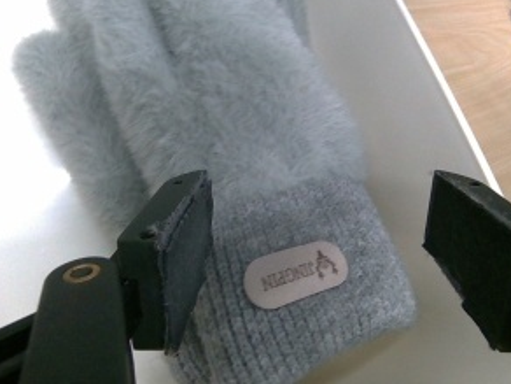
[request] Could you tell me the width of the oval tan label? I need it in cm. Number only.
[reply] 1.6
[request] Let me know the length of the oval tan label. I need it in cm. Number only.
[reply] 3.6
